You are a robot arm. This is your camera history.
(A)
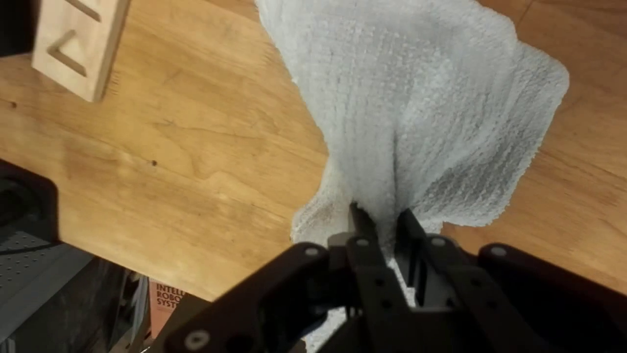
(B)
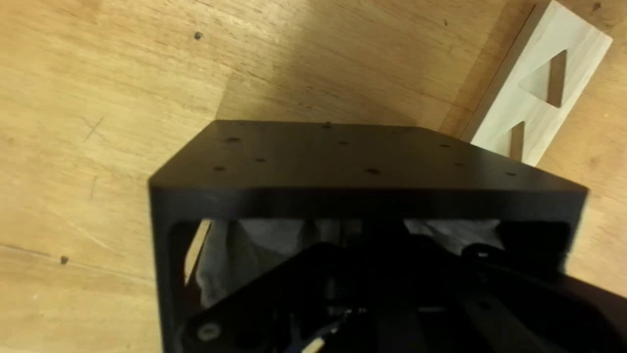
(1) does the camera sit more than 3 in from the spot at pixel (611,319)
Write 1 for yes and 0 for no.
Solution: 1
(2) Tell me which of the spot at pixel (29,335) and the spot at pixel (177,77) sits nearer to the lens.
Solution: the spot at pixel (177,77)
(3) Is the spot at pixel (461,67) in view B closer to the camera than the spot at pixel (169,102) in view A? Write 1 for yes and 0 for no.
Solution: 1
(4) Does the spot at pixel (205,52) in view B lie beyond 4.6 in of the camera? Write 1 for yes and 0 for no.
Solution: 1
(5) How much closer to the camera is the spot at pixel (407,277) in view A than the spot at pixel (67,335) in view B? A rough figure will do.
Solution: 5 in
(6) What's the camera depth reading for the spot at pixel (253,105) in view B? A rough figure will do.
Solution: 9 in
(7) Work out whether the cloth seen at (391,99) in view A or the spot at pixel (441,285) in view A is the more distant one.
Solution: the cloth seen at (391,99) in view A
